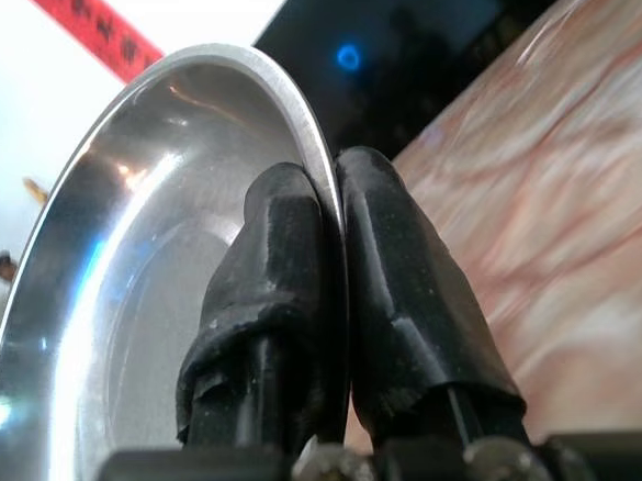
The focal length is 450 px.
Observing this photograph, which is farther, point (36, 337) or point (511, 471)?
point (36, 337)

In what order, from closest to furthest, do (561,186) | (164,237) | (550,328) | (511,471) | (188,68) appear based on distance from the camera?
1. (511,471)
2. (188,68)
3. (164,237)
4. (550,328)
5. (561,186)

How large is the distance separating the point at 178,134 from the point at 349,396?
0.438ft

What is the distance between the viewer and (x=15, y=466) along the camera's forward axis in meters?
0.174

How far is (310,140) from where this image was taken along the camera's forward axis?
0.284ft

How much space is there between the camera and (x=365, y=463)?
6.4 centimetres

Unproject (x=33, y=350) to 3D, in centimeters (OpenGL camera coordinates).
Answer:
(-12.9, -4.9, -19.4)

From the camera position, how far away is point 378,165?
0.273 feet

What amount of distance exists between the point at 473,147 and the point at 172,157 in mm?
507

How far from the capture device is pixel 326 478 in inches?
2.43

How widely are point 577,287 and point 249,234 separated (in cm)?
25.6

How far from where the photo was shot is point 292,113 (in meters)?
0.092

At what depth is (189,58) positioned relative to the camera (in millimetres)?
137

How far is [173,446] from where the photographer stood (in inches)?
5.84

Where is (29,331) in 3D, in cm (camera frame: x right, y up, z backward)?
(-13.1, -4.1, -19.4)

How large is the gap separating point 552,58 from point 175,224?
0.616 m

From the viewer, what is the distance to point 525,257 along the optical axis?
32.9 centimetres

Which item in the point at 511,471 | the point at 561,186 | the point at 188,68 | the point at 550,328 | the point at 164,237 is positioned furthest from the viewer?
the point at 561,186

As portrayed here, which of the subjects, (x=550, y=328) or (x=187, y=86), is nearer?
(x=187, y=86)

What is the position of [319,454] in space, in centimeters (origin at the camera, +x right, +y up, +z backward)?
(0.0, -3.1, -6.4)

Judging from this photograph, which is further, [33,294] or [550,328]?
[550,328]

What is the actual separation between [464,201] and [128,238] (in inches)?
15.47
